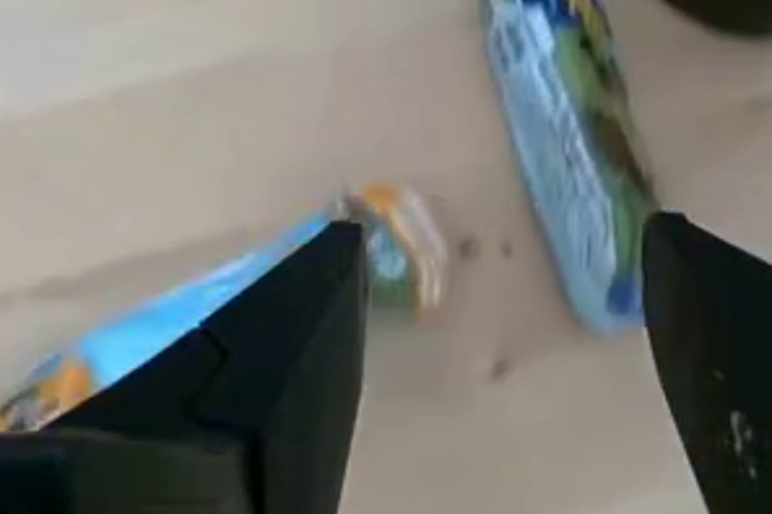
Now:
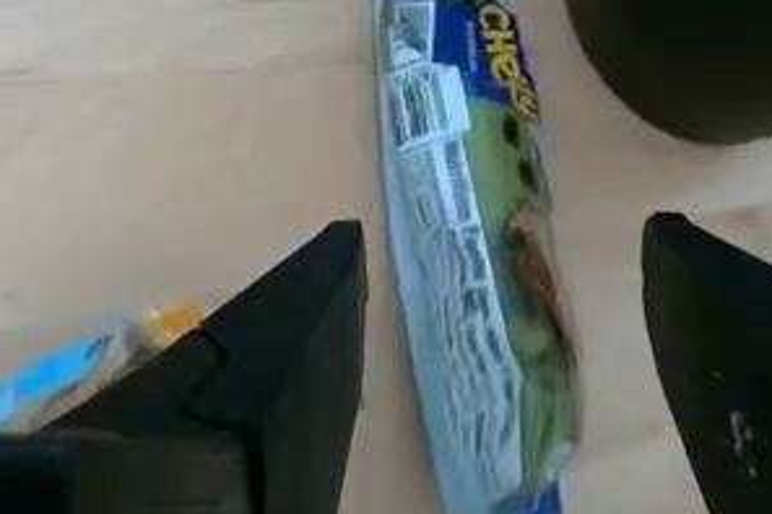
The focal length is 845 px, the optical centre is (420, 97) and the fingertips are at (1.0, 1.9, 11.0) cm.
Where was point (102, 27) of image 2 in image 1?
[291, 22]
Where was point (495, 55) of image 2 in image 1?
out of view
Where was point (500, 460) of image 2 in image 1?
[604, 263]
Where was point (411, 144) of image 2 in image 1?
[516, 66]
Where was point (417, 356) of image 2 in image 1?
[541, 209]
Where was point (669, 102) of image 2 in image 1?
[720, 9]
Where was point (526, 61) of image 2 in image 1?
out of view
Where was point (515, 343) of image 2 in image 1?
[605, 185]
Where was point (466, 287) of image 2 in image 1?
[565, 152]
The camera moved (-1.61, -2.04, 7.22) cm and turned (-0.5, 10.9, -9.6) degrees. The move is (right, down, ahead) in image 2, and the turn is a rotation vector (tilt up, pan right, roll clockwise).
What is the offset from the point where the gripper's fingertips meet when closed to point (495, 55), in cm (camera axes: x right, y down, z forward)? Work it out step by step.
Match in image 1: out of view, so can't triangulate
Estimated depth ≈ 19.0 cm
Right of the camera = (x - centre x) * depth / focal length = (495 - 420) * 19.0 / 845 = 1.7 cm
Down from the camera = (y - centre y) * depth / focal length = (55 - 97) * 19.0 / 845 = -0.9 cm
From the fingertips = (right, down, depth) - fingertips = (1.7, -0.9, 19.0) - (1.0, 1.9, 11.0) = (0.7, -2.8, 8.0) cm
Is that point where the fingertips would close? no
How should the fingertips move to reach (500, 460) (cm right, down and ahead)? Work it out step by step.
Match in image 1: (604, 263)
Lens distortion: small
With the camera's turn undone = (604, 263) rotated by (0.5, -10.9, 9.6) degrees = (412, 267)
Disparity in y = 267 - 460 = -193 px
Pixels from centre = 267 - 97 = 170 px
Depth = (focal length * move down - pixels from centre * move ahead) / disparity = (845 * (-2.04) - 170 * 7.22) / (-193) = (-1723.8 - 1227.4) / (-193) = -2951.2 / (-193) = 15.3 cm
Right of the camera = (x - centre x) * depth / focal length = (500 - 420) * 15.3 / 845 = 1.4 cm
Down from the camera = (y - centre y) * depth / focal length = (460 - 97) * 15.3 / 845 = 6.6 cm
From the fingertips = (right, down, depth) - fingertips = (1.4, 6.6, 15.3) - (1.0, 1.9, 11.0) = (0.4, 4.7, 4.3) cm
Is that point where the fingertips would close? no
